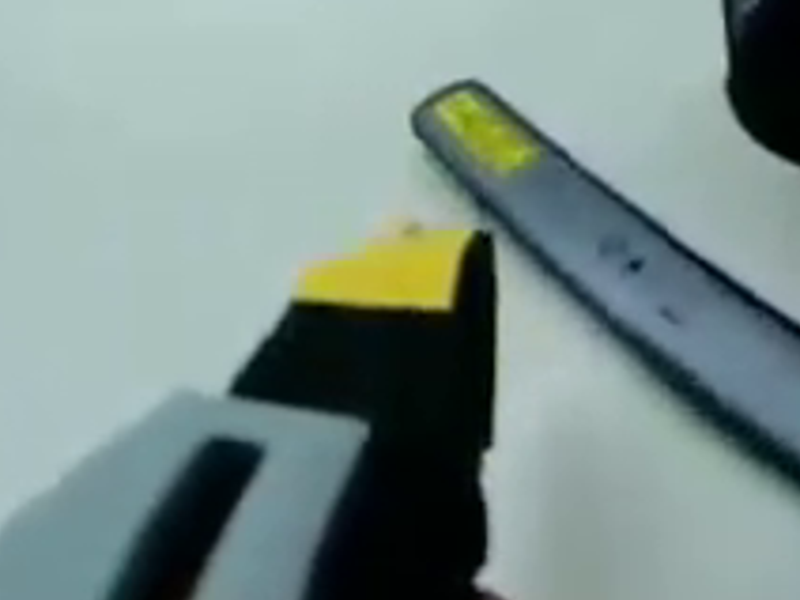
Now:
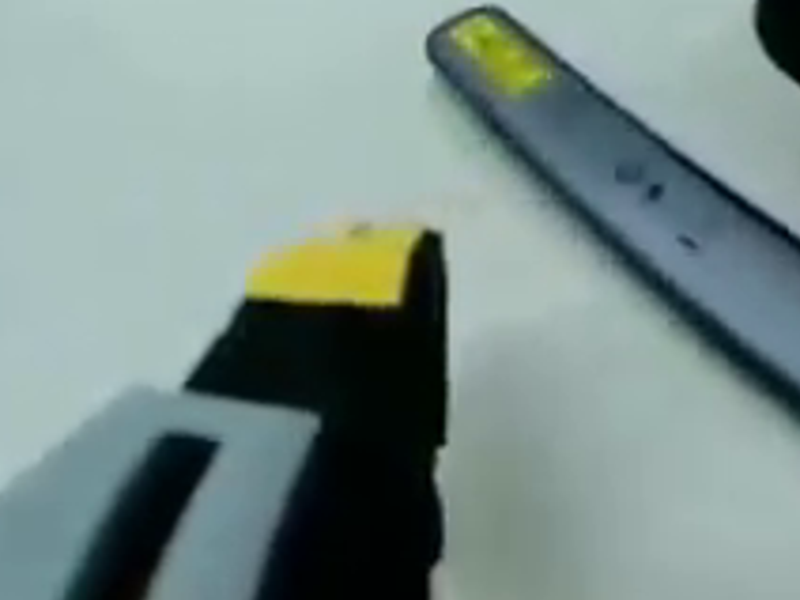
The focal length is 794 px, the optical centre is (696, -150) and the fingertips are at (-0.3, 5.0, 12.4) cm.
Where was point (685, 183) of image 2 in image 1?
[667, 258]
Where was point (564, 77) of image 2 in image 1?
[547, 153]
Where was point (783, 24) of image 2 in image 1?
[753, 95]
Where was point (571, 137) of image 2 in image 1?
[556, 213]
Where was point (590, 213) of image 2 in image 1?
[578, 286]
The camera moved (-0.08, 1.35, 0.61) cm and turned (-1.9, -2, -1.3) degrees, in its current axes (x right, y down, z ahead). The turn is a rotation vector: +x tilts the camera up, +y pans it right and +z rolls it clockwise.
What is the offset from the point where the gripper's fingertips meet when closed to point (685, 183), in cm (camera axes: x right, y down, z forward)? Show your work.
Same point in image 1: (667, 258)
Lens distortion: too large to triangulate
Depth ≈ 13.8 cm
Right of the camera ≈ -0.2 cm
Down from the camera ≈ 6.2 cm
From the fingertips = (right, down, depth) − fingertips = (-0.2, 6.2, 13.8) − (-0.3, 5.0, 12.4) = (0.1, 1.2, 1.4) cm
Between the fingers? maybe
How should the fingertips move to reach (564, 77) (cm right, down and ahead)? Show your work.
Same point in image 1: (547, 153)
Lens distortion: too large to triangulate
Depth ≈ 17.0 cm
Right of the camera ≈ -2.9 cm
Down from the camera ≈ 5.1 cm
From the fingertips = (right, down, depth) − fingertips = (-2.9, 5.1, 17.0) − (-0.3, 5.0, 12.4) = (-2.6, 0.1, 4.6) cm
Between the fingers? no
